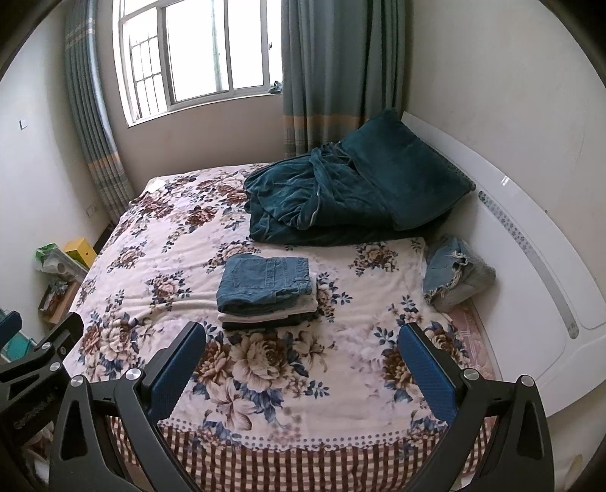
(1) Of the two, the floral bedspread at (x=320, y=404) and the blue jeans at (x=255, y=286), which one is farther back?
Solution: the blue jeans
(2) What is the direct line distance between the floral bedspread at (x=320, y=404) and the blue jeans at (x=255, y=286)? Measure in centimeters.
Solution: about 38.1 cm
